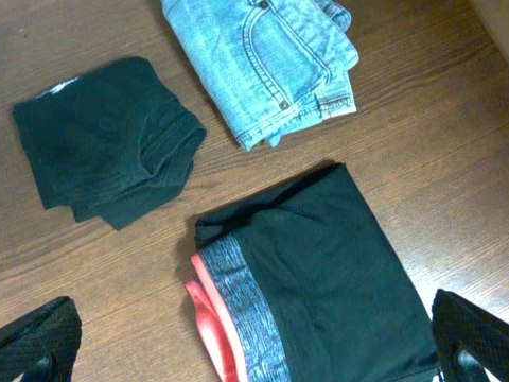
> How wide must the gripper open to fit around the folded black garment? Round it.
6 inches
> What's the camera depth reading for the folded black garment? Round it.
13 inches
